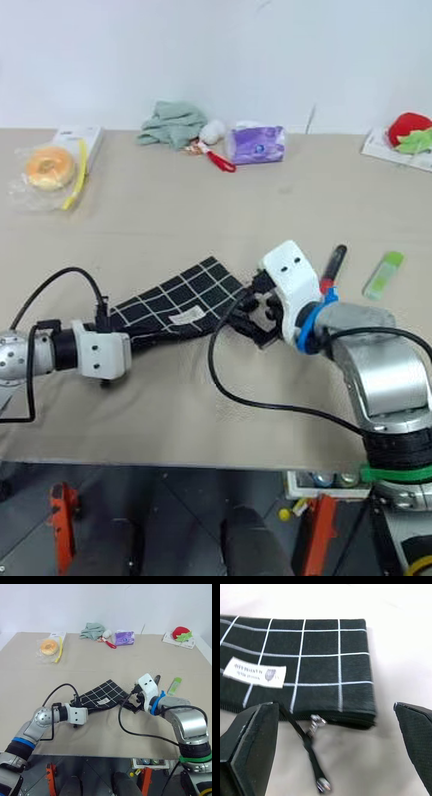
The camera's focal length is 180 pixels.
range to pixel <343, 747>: 5.1 inches
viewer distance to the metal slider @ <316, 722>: 5.4 inches
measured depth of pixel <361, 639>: 7.0 inches
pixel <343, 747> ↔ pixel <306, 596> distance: 8.3 inches
